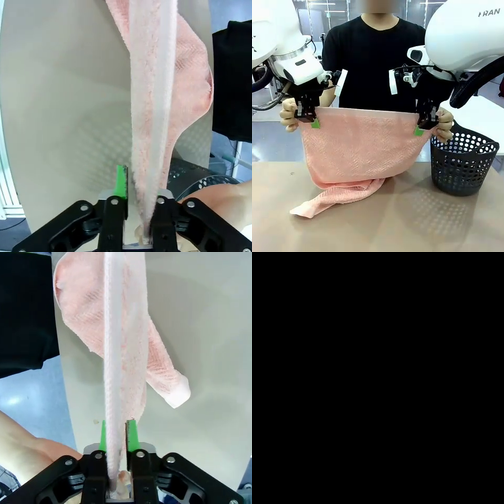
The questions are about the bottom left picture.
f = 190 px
Question: Given 20 cm, is point (72, 281) nearer the camera than that?
A. Yes B. No
Answer: B. No

Question: Point (191, 446) is how far from the camera?
A. 51.1 cm B. 35.0 cm C. 16.4 cm D. 23.9 cm
Answer: A. 51.1 cm

Question: what is distance of point (174, 429) to the camera
A. 27.1 cm B. 7.5 cm C. 51.3 cm D. 14.3 cm
Answer: C. 51.3 cm

Question: I want to know how far point (181, 321) is from the camera.
A. 23.8 cm B. 76.2 cm C. 13.3 cm D. 42.6 cm
Answer: D. 42.6 cm

